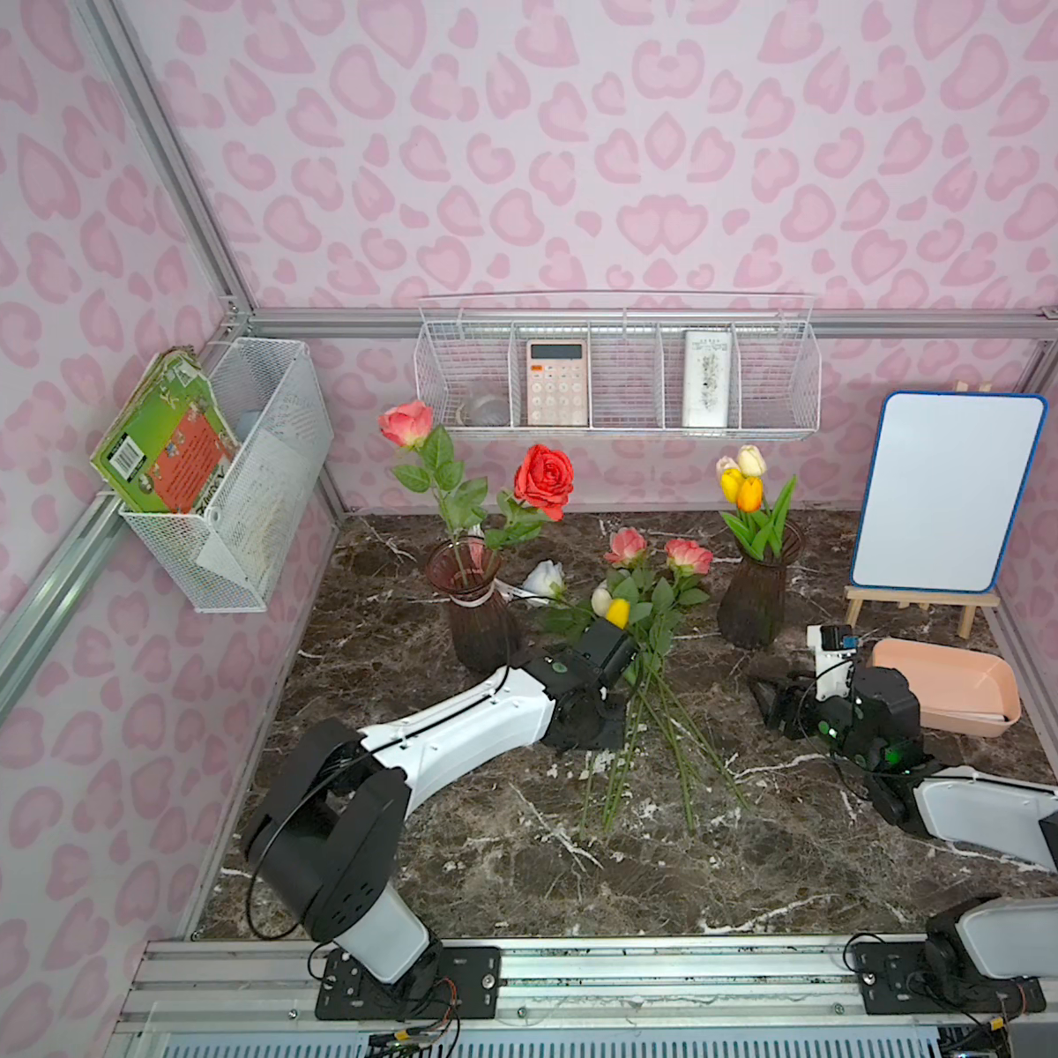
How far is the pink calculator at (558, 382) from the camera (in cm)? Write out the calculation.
Actual size ≈ 12.7 cm
Edges: (558, 338), (558, 427)
Size in the image = 427 - 338 = 89 px
Focal length ≈ 660 px
Depth = focal length * actual size / size in the image = 660 * 12.7 / 89 = 94.2 cm
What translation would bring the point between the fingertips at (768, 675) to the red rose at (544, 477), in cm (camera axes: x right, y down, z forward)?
-28.7, -24.9, -16.1
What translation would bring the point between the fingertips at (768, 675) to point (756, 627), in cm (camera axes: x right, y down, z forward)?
0.3, -5.7, 9.7
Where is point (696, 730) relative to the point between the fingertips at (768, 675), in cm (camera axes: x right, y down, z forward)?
-9.2, 8.7, 4.9
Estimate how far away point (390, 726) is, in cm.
50.2
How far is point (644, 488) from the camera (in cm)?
124.1
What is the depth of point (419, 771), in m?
0.477
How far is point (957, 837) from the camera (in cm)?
61.7
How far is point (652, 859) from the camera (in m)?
0.839
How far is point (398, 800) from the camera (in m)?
0.445
